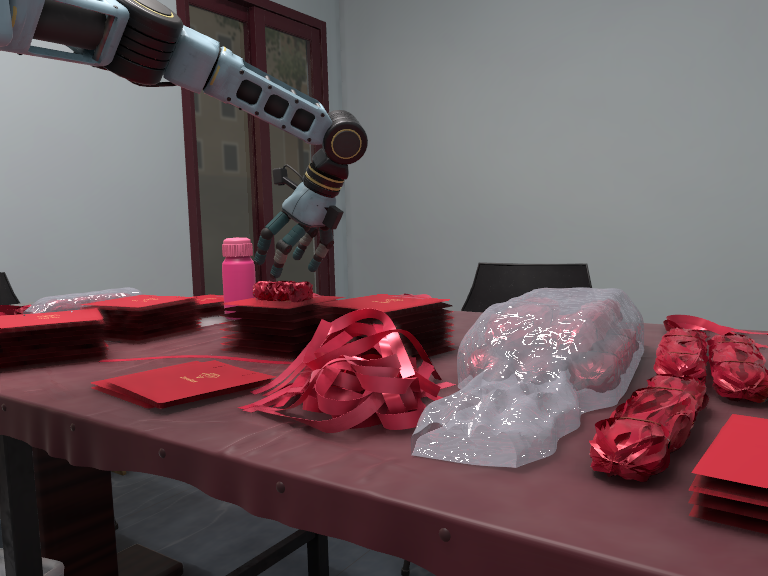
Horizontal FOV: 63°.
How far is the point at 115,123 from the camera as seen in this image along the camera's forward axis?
253.5cm

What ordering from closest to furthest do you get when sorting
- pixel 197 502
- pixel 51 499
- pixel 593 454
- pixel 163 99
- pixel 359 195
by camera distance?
pixel 593 454 → pixel 51 499 → pixel 197 502 → pixel 163 99 → pixel 359 195

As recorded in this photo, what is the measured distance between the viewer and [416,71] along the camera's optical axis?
3450mm

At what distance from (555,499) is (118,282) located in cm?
244.9

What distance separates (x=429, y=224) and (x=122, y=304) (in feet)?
8.214

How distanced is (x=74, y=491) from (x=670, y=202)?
8.387 ft

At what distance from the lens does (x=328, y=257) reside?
12.152ft

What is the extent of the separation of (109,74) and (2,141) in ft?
1.717

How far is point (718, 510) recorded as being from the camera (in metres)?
0.419

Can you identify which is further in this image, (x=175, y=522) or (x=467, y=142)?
(x=467, y=142)

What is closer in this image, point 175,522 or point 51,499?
point 51,499

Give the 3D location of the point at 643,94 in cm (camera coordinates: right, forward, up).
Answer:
(116.5, 282.3, 86.9)

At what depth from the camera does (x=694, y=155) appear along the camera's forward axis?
2.734m

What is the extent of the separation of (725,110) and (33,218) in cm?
278.1

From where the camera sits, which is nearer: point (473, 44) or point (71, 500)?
point (71, 500)

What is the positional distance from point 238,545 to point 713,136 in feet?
8.066

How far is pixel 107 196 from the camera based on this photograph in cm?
251.8

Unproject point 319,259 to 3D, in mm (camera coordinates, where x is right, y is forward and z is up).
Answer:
(-107, 1045, 47)

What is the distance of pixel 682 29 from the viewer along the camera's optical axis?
2710 millimetres

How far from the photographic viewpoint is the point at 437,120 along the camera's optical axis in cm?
340.9

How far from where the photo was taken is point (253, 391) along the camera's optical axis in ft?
2.470

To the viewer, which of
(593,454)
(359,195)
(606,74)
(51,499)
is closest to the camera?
(593,454)

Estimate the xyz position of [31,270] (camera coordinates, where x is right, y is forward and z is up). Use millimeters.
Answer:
(-1279, 2281, 63)
